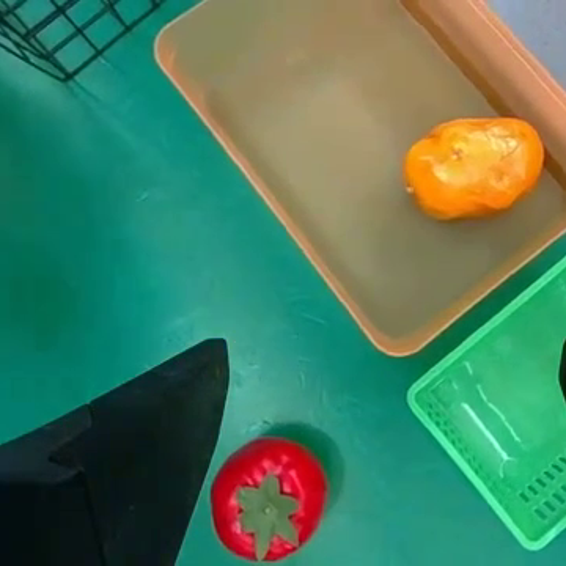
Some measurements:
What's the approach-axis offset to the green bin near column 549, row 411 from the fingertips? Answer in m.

0.194

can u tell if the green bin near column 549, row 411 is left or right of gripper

right

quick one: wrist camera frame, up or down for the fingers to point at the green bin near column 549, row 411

down

